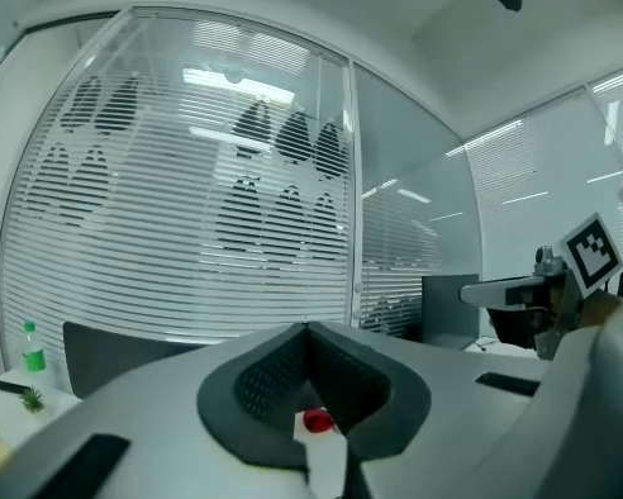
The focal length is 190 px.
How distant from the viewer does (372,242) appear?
0.73 m

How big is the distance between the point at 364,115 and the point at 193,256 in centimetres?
93.0

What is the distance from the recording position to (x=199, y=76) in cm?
47.2

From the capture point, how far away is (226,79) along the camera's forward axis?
51.7 cm

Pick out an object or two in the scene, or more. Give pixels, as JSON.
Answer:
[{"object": "red bowl", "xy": [317, 421]}]

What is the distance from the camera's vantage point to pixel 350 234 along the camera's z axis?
0.68 meters

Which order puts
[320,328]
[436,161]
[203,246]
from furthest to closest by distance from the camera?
[436,161] → [203,246] → [320,328]

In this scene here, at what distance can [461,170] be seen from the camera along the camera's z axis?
3.913ft

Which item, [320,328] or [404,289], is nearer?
[320,328]

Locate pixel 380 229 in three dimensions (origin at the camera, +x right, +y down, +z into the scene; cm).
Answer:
(28.0, -7.7, 75.1)

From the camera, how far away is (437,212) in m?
0.96

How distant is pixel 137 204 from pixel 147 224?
0.07m

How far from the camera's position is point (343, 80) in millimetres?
756

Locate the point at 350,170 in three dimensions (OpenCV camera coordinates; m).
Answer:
(0.156, -0.313, 0.714)

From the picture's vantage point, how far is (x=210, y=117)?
1.650 feet

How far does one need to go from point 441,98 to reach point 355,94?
50.68 inches

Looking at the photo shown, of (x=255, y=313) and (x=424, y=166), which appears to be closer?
(x=255, y=313)

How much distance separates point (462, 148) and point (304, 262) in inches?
68.49
